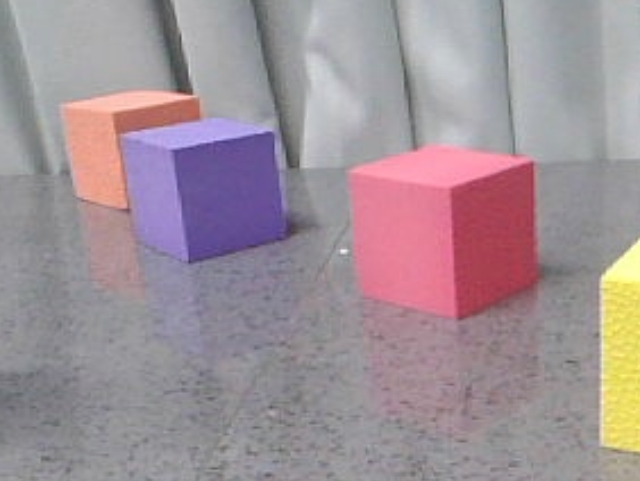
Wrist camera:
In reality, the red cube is 3 inches wide.
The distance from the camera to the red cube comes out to 19 inches.
